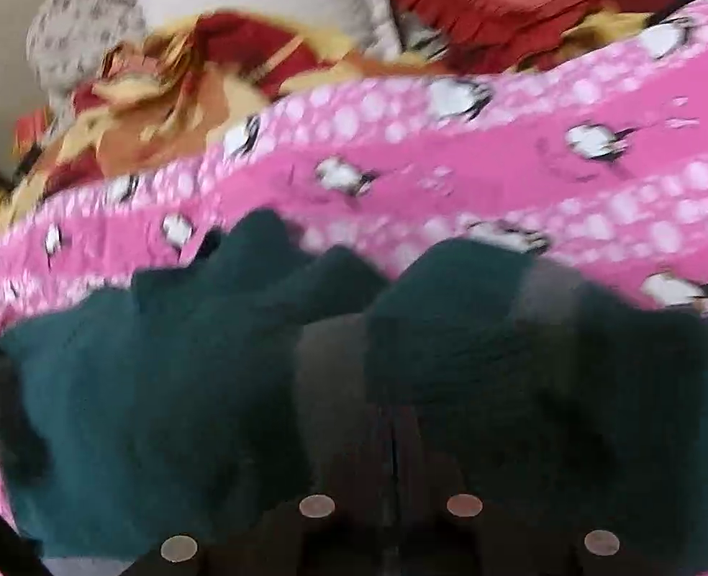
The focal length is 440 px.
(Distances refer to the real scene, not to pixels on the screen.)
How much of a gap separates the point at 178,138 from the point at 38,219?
21.7 centimetres

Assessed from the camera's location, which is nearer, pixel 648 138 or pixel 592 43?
pixel 648 138

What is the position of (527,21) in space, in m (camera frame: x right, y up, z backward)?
(0.195, 0.312, -0.418)

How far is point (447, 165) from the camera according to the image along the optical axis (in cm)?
30.6

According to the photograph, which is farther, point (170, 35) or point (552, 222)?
point (170, 35)

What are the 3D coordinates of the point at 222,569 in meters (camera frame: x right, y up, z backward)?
(-0.024, -0.049, -0.064)

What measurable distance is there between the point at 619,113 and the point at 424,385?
0.257 m

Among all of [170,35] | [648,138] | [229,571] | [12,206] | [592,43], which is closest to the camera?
[229,571]

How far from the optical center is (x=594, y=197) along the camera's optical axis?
256 mm

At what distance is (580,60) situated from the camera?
0.952 ft

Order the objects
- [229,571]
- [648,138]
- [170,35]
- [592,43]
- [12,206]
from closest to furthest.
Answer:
1. [229,571]
2. [648,138]
3. [592,43]
4. [170,35]
5. [12,206]

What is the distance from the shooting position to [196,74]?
0.511 meters

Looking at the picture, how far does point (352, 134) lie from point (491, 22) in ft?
0.985

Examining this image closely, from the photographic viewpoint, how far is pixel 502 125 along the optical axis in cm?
29.7

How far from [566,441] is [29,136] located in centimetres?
150.6

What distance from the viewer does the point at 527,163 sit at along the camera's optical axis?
0.288 metres

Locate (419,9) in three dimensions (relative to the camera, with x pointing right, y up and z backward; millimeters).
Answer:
(85, 392, -527)

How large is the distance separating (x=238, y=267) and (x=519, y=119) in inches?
8.81

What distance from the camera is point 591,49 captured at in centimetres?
34.5

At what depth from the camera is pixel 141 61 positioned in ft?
1.738

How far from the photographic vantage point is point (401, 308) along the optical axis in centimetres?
18.1

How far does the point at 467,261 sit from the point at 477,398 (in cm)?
6.6
